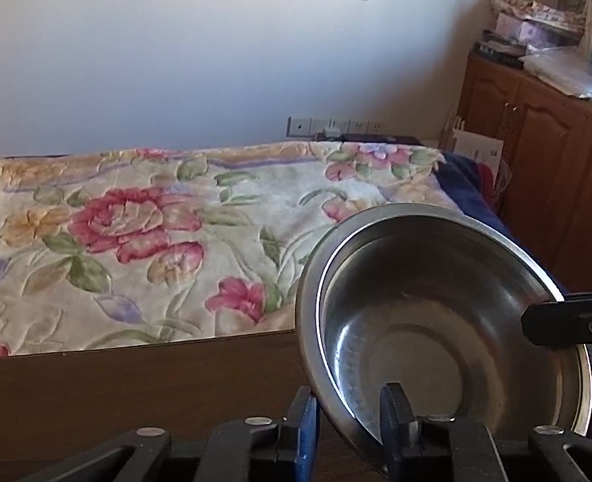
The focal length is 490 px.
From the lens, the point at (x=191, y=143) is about 6.4 ft away.
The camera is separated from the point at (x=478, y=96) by 6.3 ft.
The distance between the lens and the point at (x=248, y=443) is 0.3 ft.
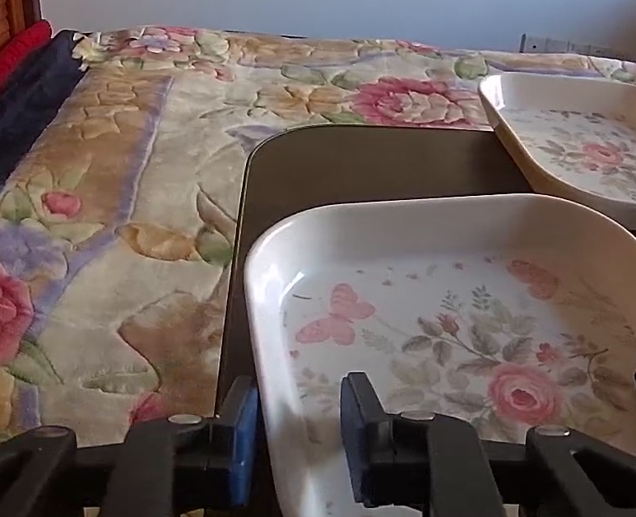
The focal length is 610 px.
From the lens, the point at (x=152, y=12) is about 6.1 ft away.
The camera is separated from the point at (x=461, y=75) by 3.7 ft.
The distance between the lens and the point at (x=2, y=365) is 1.5 ft.
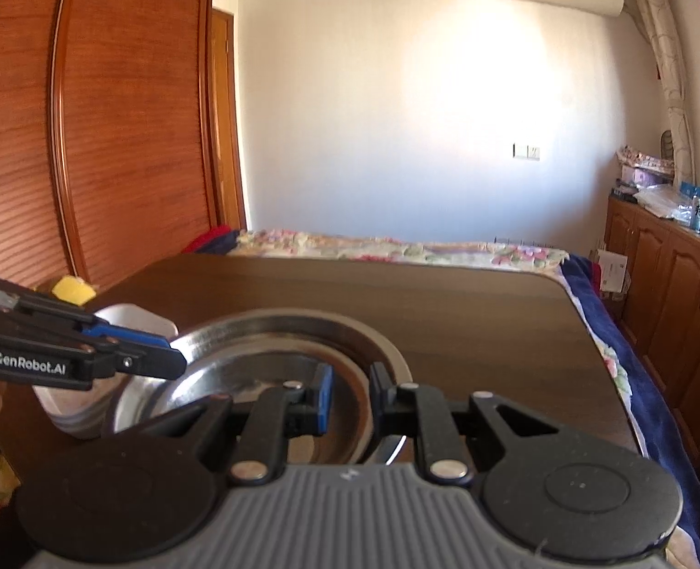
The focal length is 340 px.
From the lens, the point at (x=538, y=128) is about 5.4 ft away.
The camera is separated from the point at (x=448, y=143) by 6.1 ft.
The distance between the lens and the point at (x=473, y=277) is 1.4 ft.
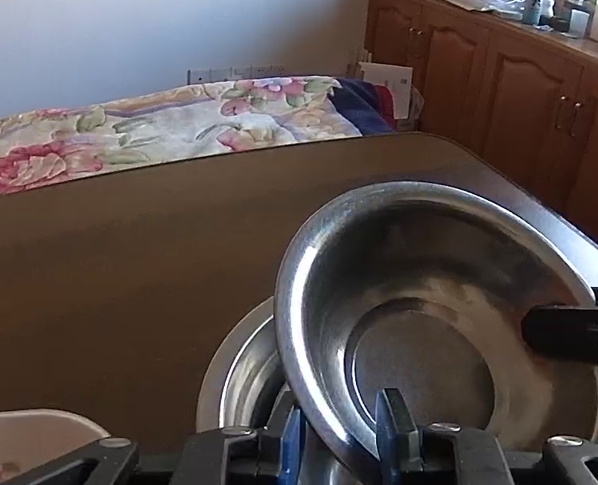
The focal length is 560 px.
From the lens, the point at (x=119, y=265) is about 1.1 ft away.
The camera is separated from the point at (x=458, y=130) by 6.0 ft.
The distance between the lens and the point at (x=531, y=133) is 5.0 ft.
